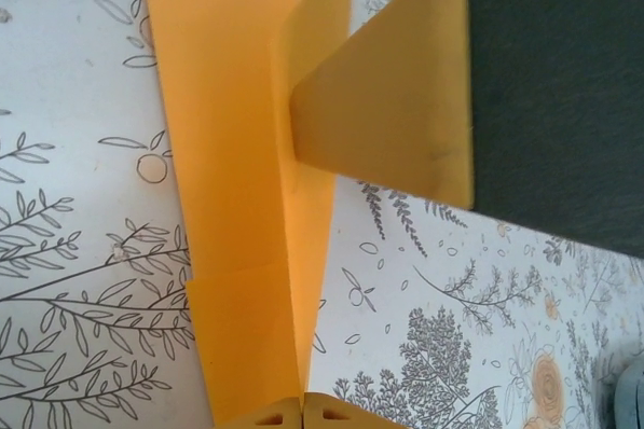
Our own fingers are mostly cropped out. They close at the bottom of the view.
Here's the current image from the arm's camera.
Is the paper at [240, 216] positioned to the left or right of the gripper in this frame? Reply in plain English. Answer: To grasp the paper at [240, 216], the jaws have to slide left.
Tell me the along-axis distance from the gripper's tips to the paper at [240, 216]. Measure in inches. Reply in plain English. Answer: Ignoring sideways offset, the paper at [240, 216] is ahead of the fingertips along the tool axis by 1.3 in.
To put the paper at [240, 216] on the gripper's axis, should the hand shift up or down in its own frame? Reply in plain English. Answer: For pointing at the paper at [240, 216], the required vertical shift in gripper coordinates is up.
